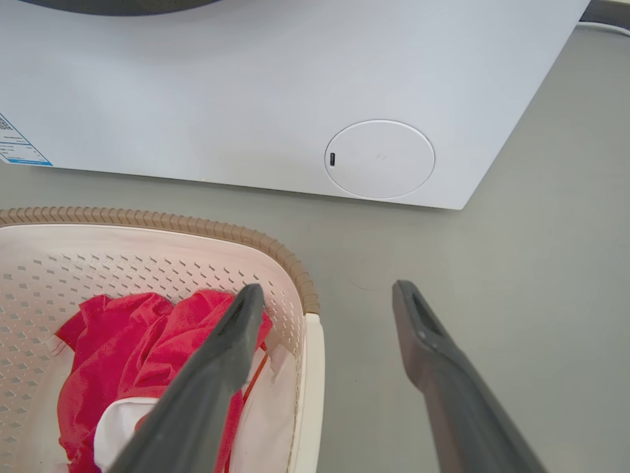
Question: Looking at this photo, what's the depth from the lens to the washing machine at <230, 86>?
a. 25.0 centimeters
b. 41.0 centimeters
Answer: a.

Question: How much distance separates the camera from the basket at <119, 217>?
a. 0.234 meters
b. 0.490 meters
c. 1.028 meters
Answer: a.

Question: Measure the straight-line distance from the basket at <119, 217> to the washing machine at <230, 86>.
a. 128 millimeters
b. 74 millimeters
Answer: a.

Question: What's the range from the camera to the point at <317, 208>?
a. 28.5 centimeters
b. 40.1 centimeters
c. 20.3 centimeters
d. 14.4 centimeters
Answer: b.

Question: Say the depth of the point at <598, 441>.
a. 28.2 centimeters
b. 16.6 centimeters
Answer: a.

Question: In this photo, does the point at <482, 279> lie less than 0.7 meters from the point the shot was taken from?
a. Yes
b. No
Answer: a.

